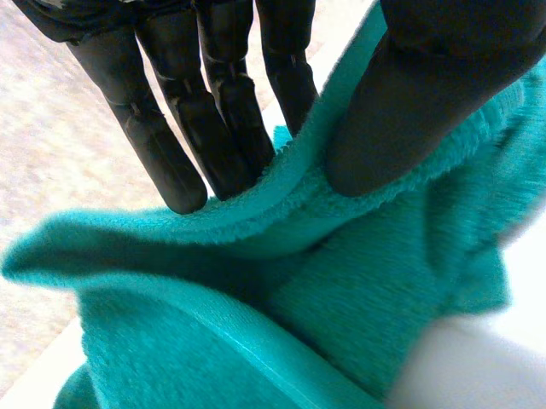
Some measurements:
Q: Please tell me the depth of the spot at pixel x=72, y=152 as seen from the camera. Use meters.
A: 0.538
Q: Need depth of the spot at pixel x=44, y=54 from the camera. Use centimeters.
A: 51.3
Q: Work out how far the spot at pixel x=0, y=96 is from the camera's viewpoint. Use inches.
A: 19.3
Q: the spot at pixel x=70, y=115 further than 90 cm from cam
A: Nope
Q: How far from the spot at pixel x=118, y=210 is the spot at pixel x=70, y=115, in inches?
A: 6.7
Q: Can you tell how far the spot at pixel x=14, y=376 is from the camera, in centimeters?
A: 52.0
